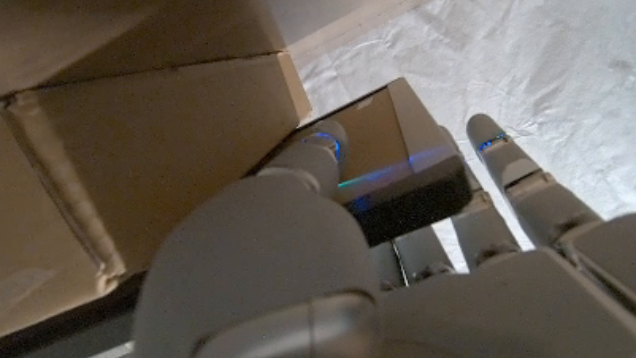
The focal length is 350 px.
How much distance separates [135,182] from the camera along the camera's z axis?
0.452ft

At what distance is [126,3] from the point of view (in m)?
0.089

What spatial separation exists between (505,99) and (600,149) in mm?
224

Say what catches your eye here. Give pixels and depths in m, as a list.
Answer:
- box (137, 187): 0.137 m

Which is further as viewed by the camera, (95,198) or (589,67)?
(589,67)

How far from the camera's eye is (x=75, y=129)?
4.84 inches

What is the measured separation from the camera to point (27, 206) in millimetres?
117

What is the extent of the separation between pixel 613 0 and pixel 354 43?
498 millimetres

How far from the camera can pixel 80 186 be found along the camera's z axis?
118 mm

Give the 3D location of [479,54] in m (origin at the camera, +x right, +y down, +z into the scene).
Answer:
(0.330, -0.231, 0.694)

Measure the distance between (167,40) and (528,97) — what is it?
29.73 inches

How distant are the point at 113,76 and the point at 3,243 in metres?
0.064

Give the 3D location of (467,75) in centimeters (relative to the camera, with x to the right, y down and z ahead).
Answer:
(30.9, -19.6, 70.7)

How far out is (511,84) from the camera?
69.7cm

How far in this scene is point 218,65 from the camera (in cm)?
22.1

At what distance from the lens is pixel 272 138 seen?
262 mm

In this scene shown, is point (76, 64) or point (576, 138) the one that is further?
point (576, 138)

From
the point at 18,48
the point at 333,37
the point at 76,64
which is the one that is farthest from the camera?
the point at 333,37
